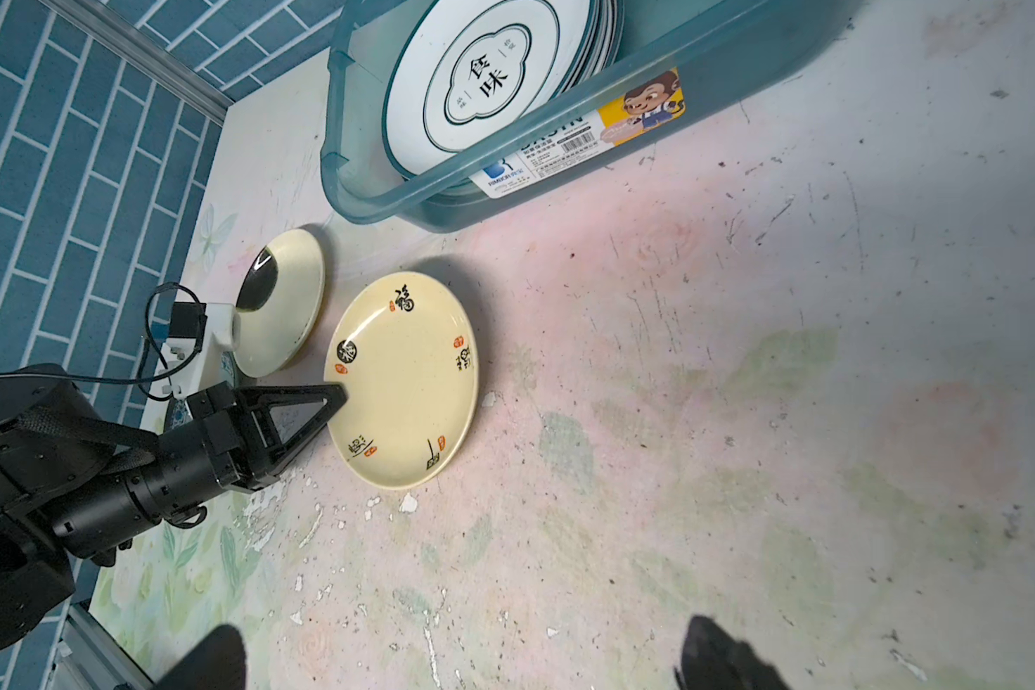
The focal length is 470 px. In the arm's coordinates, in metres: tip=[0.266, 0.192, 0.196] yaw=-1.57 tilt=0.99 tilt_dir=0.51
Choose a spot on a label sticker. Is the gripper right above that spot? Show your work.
Label sticker: pixel (651, 105)
Going straight down, the gripper lands at: (675, 590)
Offset right in the picture ≈ 0.033 m (as if seen from straight overhead; perspective puts the point's pixel left of the landing spot)
Offset up in the picture ≈ 0.233 m
Picture right, in the arm's axes = (cos(yaw), sin(yaw)) = (cos(-1.57), sin(-1.57)) = (0.001, -1.000)
Picture up, in the arm's axes = (-sin(yaw), cos(yaw)) = (1.000, 0.001)
Move = offset right · picture right + offset up · picture up = 0.033 · (0.001, -1.000) + 0.233 · (1.000, 0.001) = (0.233, -0.033) m
Target = tip + move = (0.266, 0.192) + (0.233, -0.033) = (0.499, 0.159) m
Length of the move = √(0.233² + (-0.033)²) = 0.235 m
Lined up (within 0.02 m)? 0.235 ≥ 0.02, so no
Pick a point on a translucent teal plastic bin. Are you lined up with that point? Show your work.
Translucent teal plastic bin: pixel (735, 3)
Going straight down, the gripper lands at: (675, 590)
Offset right in the picture ≈ 0.077 m
Offset up in the picture ≈ 0.224 m
Picture right, in the arm's axes = (cos(yaw), sin(yaw)) = (cos(-1.57), sin(-1.57)) = (0.001, -1.000)
Picture up, in the arm's axes = (-sin(yaw), cos(yaw)) = (1.000, 0.001)
Move = offset right · picture right + offset up · picture up = 0.077 · (0.001, -1.000) + 0.224 · (1.000, 0.001) = (0.224, -0.077) m
Target = tip + move = (0.266, 0.192) + (0.224, -0.077) = (0.490, 0.115) m
Length of the move = √(0.224² + (-0.077)²) = 0.237 m
Lined up (within 0.02 m)? 0.237 ≥ 0.02, so no
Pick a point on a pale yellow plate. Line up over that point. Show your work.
Pale yellow plate: pixel (403, 363)
Going straight down, the gripper lands at: (675, 590)
Offset right in the picture ≈ -0.183 m
Offset up in the picture ≈ 0.150 m
Picture right, in the arm's axes = (cos(yaw), sin(yaw)) = (cos(-1.57), sin(-1.57)) = (0.001, -1.000)
Picture up, in the arm's axes = (-sin(yaw), cos(yaw)) = (1.000, 0.001)
Move = offset right · picture right + offset up · picture up = -0.183 · (0.001, -1.000) + 0.150 · (1.000, 0.001) = (0.150, 0.183) m
Target = tip + move = (0.266, 0.192) + (0.150, 0.183) = (0.416, 0.375) m
Length of the move = √(0.150² + 0.183²) = 0.237 m
Lined up to begin with (within 0.02 m)? 0.237 ≥ 0.02, so no
